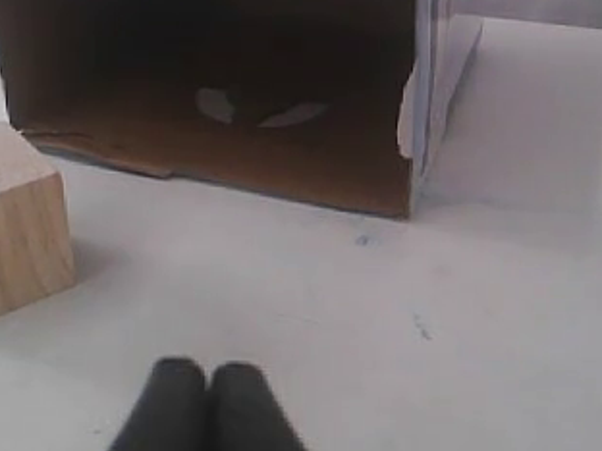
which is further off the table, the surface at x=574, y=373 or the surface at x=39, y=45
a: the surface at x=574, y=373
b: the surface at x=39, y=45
b: the surface at x=39, y=45
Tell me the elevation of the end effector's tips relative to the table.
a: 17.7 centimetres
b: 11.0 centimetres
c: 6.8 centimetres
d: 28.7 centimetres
a: 17.7 centimetres
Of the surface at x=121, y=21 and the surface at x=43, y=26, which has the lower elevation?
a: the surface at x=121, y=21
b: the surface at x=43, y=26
a: the surface at x=121, y=21
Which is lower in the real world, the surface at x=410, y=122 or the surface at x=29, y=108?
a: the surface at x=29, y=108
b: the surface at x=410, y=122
a: the surface at x=29, y=108
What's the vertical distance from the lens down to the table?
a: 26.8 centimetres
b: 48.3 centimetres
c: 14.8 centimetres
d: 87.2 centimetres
a: 26.8 centimetres
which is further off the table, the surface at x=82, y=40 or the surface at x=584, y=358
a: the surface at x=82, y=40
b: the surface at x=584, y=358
a: the surface at x=82, y=40
